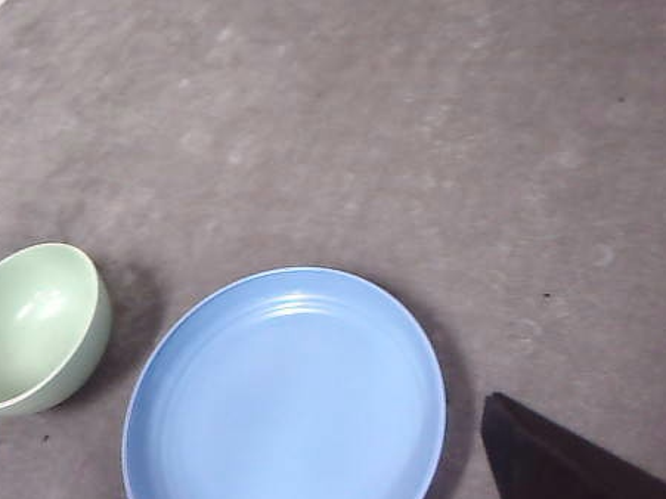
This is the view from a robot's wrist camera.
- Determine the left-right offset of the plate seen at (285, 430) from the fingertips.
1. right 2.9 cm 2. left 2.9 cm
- 1.
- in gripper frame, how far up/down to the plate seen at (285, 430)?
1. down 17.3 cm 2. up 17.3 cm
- 1.
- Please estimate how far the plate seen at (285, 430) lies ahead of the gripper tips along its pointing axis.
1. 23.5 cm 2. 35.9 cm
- 1.
